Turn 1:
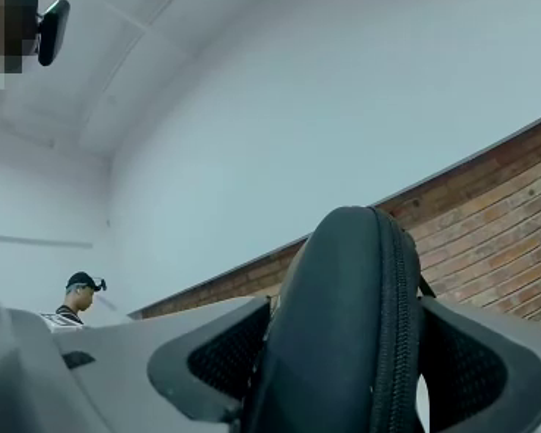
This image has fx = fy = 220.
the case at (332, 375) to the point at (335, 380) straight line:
0.2 centimeters.
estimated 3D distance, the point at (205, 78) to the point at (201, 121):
37.3 centimeters.
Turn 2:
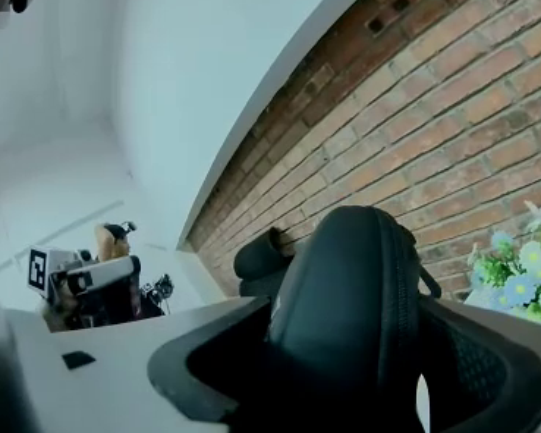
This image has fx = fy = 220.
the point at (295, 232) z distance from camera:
92.8 centimeters.
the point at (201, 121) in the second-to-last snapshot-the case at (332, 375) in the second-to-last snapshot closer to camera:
The case at (332, 375) in the second-to-last snapshot.
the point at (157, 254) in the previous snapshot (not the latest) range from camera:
162.9 centimeters.
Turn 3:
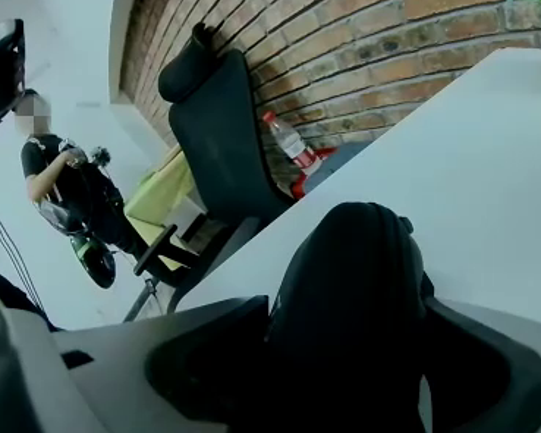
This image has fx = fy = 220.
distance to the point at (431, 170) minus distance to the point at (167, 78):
-59.1 centimeters.
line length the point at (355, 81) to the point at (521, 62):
38.6 centimeters.
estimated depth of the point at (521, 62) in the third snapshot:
12.2 centimeters.
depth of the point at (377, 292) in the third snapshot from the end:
7.6 centimeters.
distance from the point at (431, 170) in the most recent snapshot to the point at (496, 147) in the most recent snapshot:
5.8 centimeters.
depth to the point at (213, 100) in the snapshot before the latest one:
69.8 centimeters.
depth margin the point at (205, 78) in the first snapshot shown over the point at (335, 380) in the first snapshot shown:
143.5 centimeters.
